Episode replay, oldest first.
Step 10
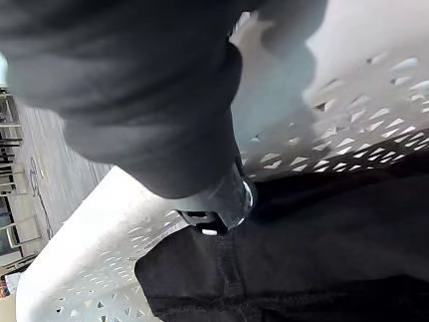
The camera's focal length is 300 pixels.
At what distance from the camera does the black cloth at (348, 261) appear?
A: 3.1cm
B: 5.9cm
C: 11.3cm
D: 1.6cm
C
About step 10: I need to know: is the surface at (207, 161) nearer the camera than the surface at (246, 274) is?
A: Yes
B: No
A
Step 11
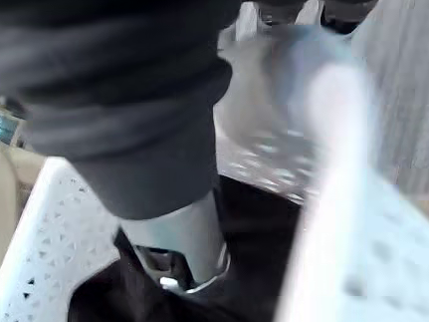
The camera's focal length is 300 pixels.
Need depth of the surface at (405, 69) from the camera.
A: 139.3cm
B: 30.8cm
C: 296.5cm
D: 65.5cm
D
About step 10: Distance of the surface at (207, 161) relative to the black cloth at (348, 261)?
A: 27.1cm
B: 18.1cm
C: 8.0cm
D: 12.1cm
C
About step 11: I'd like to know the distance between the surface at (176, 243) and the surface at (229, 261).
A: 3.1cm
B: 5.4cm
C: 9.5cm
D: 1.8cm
A
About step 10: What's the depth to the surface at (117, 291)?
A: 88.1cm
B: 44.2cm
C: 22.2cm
C
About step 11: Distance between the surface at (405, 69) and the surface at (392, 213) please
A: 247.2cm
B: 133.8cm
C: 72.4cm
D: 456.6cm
C
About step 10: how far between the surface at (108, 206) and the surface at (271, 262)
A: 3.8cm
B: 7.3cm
B
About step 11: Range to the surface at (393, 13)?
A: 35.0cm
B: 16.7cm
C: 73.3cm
C
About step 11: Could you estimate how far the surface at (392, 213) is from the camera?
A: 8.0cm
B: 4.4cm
A
